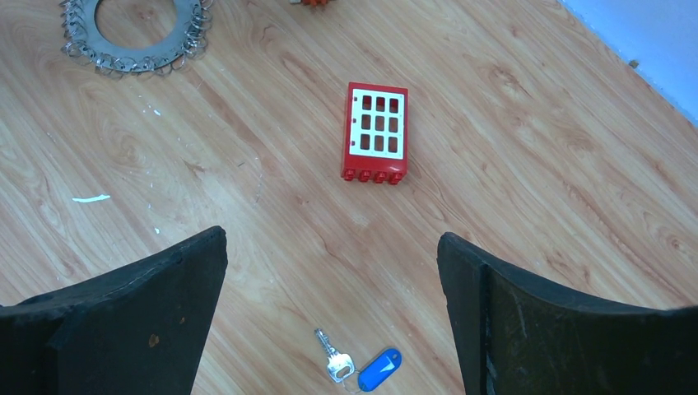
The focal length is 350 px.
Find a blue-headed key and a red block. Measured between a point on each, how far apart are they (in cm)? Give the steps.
Blue-headed key: at (376, 372), depth ≈ 32.7 cm
Red block: at (374, 160), depth ≈ 35.1 cm
Difference in the image plane ≈ 19.9 cm
Depth difference = 35.1 − 32.7 = 2.4 cm
Total distance = √(difference in the image plane² + depth difference²) = √(19.9² + 2.4²) = 20.0 cm
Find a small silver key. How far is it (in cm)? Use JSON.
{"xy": [340, 366], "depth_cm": 33.0}
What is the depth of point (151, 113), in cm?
36.8
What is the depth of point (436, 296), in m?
0.359
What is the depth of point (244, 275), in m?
0.340
